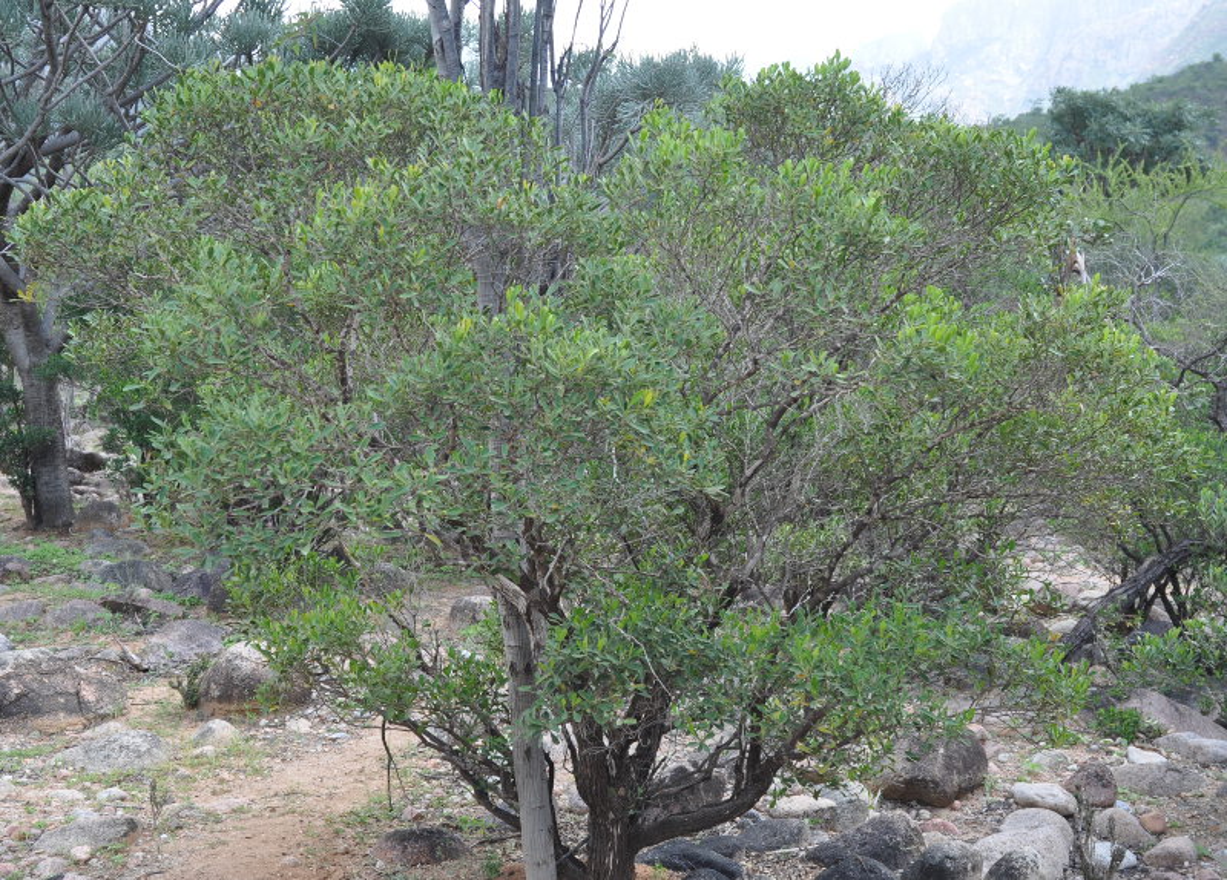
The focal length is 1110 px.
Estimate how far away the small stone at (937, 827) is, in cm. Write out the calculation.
Edges: (920, 824), (958, 829)
Physical span ≈ 28.6 cm
Span in the image = √((958 − 920)² + (829 − 824)²) = 38 px
Depth = focal length × physical span ÷ span in the image = 1110 × 28.6 ÷ 38 = 835.4 cm
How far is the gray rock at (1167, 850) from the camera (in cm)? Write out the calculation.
Edges: (1144, 862), (1195, 845)
Physical span ≈ 37.0 cm
Span in the image = √((1195 − 1144)² + (862 − 845)²) = 54 px
Depth = focal length × physical span ÷ span in the image = 1110 × 37.0 ÷ 54 = 760.6 cm
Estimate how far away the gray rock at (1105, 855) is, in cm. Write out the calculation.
Edges: (1091, 856), (1136, 856)
Physical span ≈ 31.9 cm
Span in the image = 1136 − 1091 = 45 px
Depth = focal length × physical span ÷ span in the image = 1110 × 31.9 ÷ 45 = 786.9 cm
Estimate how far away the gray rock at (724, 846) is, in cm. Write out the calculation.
Edges: (701, 838), (741, 856)
Physical span ≈ 30.8 cm
Span in the image = √((741 − 701)² + (856 − 838)²) = 44 px
Depth = focal length × physical span ÷ span in the image = 1110 × 30.8 ÷ 44 = 777.0 cm
